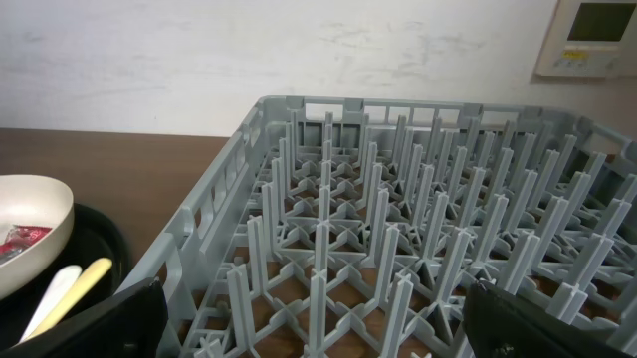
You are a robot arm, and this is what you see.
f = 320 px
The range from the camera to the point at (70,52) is 568 mm.
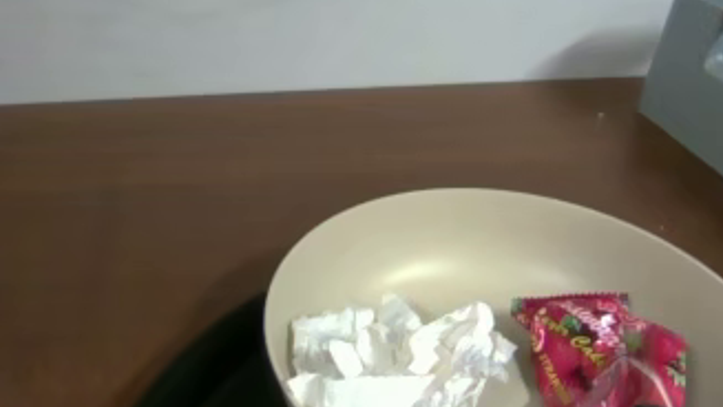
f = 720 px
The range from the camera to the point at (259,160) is 507 mm.
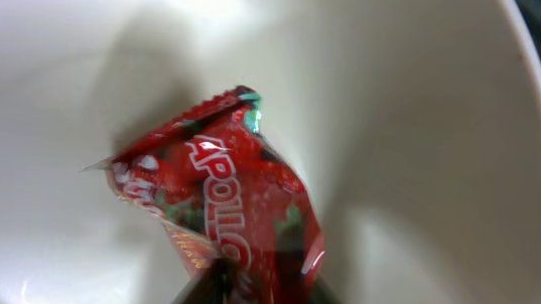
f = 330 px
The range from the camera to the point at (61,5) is 84 mm.
